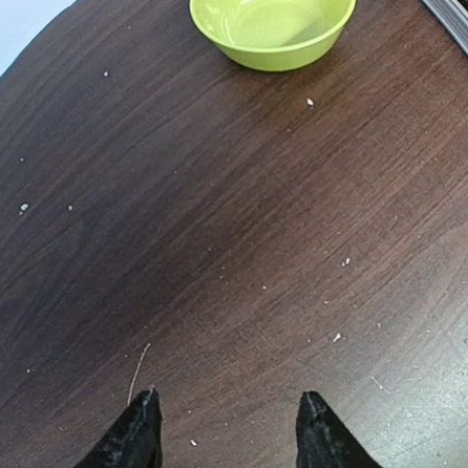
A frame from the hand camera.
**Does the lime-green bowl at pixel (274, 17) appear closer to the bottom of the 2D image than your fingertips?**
no

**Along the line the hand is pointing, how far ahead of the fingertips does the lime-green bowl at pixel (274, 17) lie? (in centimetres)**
22.7cm

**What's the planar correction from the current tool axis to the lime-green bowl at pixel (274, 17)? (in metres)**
0.036m to the right and 0.137m up

